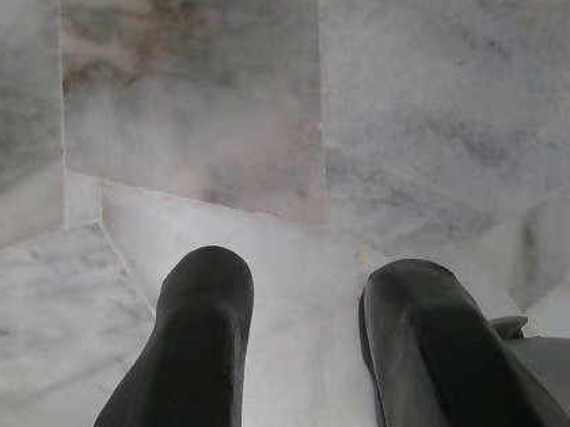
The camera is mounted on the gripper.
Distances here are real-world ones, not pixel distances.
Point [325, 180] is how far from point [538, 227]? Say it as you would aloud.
Ten inches.
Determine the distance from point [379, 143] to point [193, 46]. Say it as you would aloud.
Nine inches.
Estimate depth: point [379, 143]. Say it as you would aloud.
Twenty-five inches.
